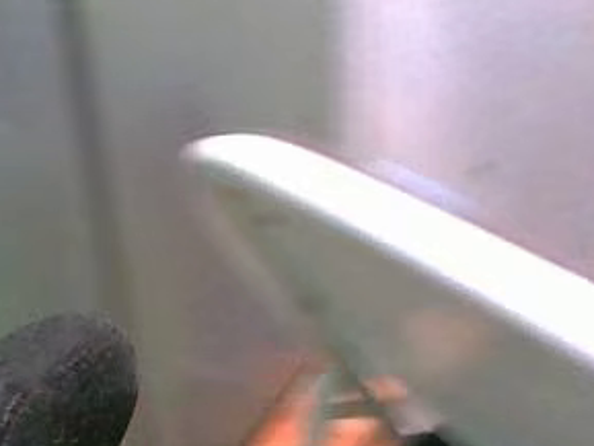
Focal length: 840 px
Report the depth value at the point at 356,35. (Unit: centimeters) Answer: Maybe 86.2 cm.
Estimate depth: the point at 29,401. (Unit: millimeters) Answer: I'd say 74 mm.
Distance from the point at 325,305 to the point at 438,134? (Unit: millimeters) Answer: Somewhere around 497 mm.
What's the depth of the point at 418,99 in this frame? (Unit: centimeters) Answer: 86.7 cm from the camera.
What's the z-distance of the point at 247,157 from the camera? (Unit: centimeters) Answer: Estimated at 33.4 cm.
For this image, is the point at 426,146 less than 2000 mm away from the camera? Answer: Yep
